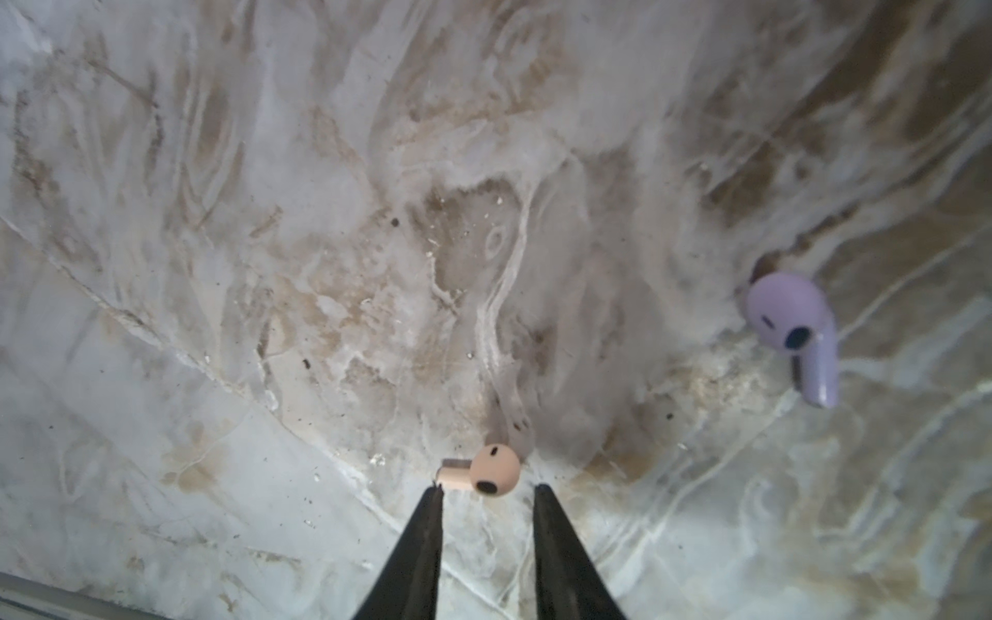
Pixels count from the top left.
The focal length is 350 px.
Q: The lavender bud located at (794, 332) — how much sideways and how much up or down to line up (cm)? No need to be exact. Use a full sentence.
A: Pointing the fingers straight at the lavender bud located at (794, 332) calls for a shift of 6 cm to the right and 5 cm up.
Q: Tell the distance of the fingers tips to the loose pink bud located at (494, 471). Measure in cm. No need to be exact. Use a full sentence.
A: The gap from the gripper tips to the loose pink bud located at (494, 471) is around 1 cm.
